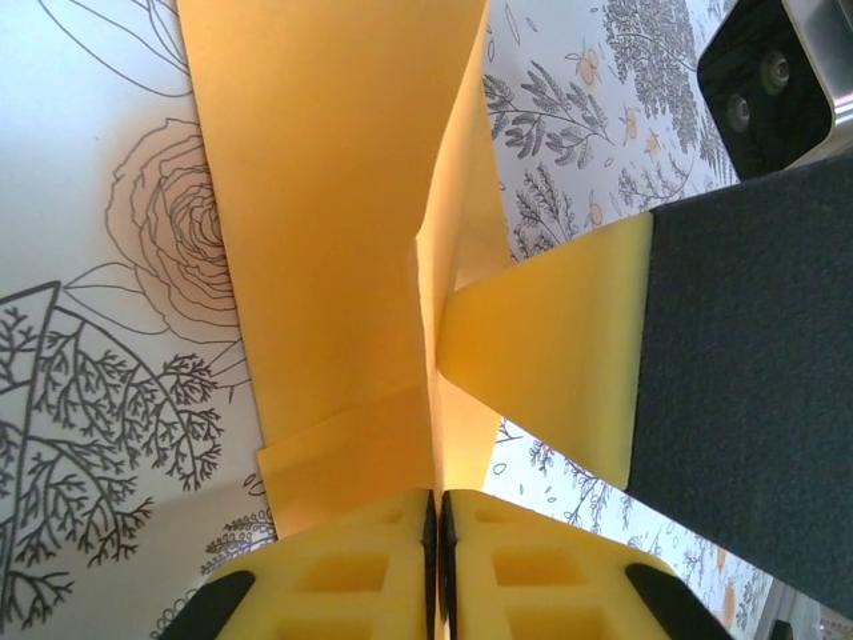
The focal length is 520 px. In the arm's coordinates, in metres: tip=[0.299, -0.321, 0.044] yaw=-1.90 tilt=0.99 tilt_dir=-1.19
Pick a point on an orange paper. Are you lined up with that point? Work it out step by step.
Orange paper: pixel (333, 228)
Where the gripper would land if it went straight down: (441, 510)
Gap right in the image: about -0.007 m
Gap up in the image: about 0.057 m
Image right, in the arm's axes = (cos(yaw), sin(yaw)) = (cos(-1.90), sin(-1.90)) = (-0.323, -0.946)
Image up, in the arm's axes = (-sin(yaw), cos(yaw)) = (0.946, -0.323)
Move = gap right * image right + gap up * image up = -0.007 * (-0.323, -0.946) + 0.057 * (0.946, -0.323) = (0.056, -0.012) m
Goal = tip + move = (0.299, -0.321) + (0.056, -0.012) = (0.355, -0.333) m
Distance to move = sqrt(0.056^2 + (-0.012)^2) = 0.057 m
Lined up (within 0.02 m)? 0.057 >= 0.02, so no
